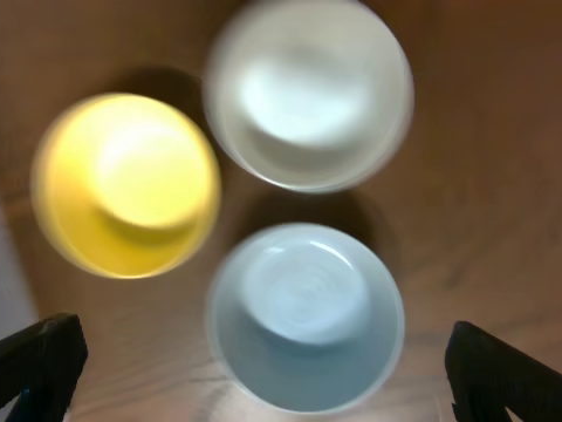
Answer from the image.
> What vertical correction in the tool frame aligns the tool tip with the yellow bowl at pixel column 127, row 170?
Down by 22 millimetres.
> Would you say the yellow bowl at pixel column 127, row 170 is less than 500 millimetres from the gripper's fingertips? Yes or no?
Yes.
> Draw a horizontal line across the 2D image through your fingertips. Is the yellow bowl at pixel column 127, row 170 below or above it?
Above.
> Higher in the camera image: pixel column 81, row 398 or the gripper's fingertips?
The gripper's fingertips.
